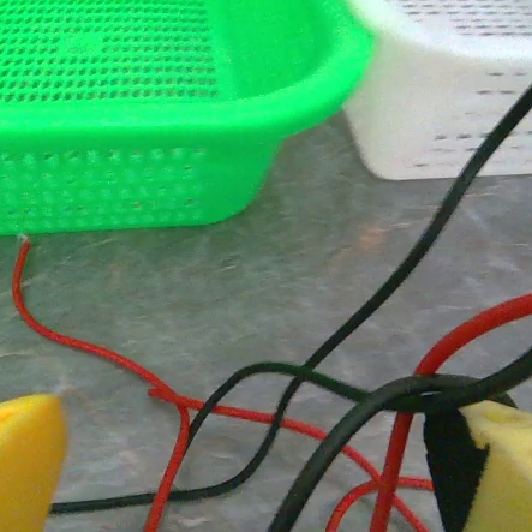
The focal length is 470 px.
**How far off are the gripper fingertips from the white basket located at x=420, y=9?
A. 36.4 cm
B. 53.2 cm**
A. 36.4 cm

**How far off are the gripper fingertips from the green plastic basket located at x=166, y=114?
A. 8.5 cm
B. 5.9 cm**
A. 8.5 cm

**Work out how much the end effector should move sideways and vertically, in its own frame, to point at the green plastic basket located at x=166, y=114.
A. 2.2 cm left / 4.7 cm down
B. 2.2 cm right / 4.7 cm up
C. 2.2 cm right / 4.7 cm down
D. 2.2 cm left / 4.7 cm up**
D. 2.2 cm left / 4.7 cm up

